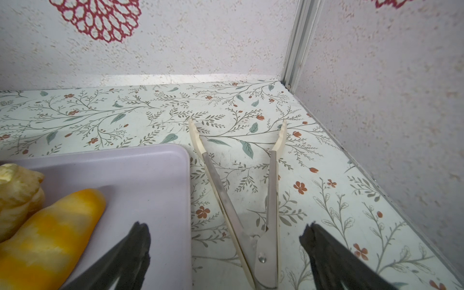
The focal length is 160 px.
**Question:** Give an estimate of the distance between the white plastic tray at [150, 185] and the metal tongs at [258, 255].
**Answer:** 15.2 cm

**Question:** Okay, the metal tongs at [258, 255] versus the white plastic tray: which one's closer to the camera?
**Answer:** the metal tongs

